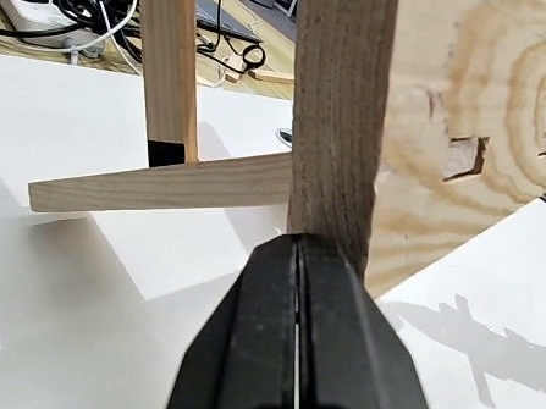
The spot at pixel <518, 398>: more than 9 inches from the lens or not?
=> Yes.
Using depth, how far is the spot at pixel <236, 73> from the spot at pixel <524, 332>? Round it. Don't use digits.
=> Twenty-four inches.
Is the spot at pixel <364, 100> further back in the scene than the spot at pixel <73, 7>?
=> No.
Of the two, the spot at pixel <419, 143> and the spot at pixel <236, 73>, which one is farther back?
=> The spot at pixel <236, 73>.
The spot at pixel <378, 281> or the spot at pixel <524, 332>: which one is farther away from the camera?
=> The spot at pixel <524, 332>.
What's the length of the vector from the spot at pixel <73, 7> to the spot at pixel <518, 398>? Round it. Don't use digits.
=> Twenty-four inches.
